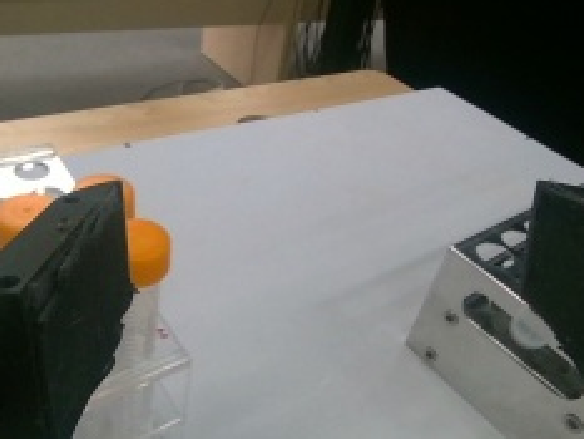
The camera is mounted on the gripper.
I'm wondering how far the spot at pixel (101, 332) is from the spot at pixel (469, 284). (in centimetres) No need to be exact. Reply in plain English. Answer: Roughly 22 cm in a straight line.
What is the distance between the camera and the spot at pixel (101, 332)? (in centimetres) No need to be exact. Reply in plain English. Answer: Around 8 cm.
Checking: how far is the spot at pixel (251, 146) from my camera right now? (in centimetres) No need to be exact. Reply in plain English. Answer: The depth is 46 cm.
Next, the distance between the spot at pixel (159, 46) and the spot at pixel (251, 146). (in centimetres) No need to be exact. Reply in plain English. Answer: About 207 cm apart.
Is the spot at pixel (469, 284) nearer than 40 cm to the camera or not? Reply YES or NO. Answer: YES
